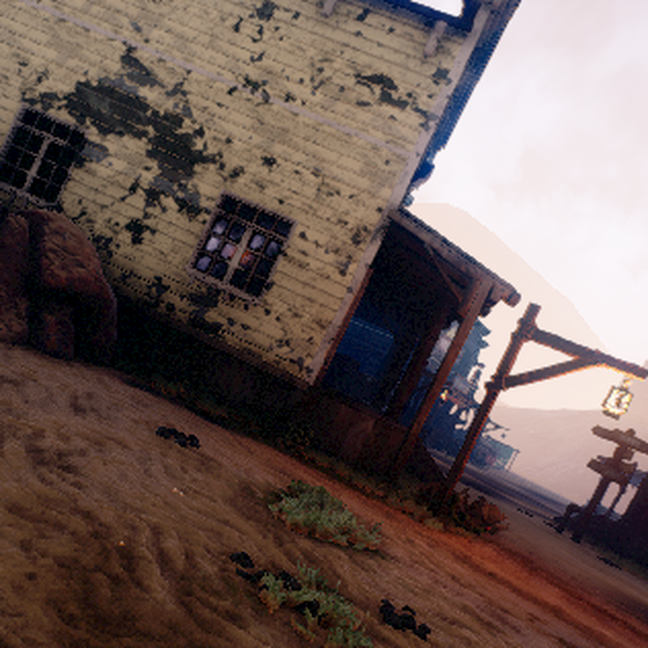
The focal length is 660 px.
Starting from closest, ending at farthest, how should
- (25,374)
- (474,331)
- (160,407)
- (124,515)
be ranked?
(124,515) < (25,374) < (160,407) < (474,331)

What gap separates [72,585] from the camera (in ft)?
8.72

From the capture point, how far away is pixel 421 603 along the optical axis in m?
5.16

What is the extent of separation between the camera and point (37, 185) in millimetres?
15161

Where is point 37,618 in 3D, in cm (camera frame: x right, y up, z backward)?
(-109, -113, -230)

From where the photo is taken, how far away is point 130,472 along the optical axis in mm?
4747

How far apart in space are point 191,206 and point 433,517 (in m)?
6.27

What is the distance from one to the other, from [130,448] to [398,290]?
12.1 m

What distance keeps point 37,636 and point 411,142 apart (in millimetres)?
10081

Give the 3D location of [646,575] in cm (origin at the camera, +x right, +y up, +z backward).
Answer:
(782, -630, -1745)

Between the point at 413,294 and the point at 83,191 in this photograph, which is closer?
the point at 83,191

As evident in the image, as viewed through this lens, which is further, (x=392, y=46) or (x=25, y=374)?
(x=392, y=46)

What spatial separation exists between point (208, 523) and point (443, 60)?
916 cm

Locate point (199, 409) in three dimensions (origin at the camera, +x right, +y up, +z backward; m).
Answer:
(-1.91, -1.29, -9.67)

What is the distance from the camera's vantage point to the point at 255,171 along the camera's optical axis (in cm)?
1111

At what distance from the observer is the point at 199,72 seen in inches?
442

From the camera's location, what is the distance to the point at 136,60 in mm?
11278

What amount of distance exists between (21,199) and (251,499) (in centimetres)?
803

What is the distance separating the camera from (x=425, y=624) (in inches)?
180

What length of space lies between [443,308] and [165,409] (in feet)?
24.0

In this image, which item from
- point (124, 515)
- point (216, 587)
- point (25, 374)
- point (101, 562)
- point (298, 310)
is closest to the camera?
point (101, 562)

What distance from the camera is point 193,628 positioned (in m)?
2.84

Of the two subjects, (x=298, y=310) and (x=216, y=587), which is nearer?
(x=216, y=587)
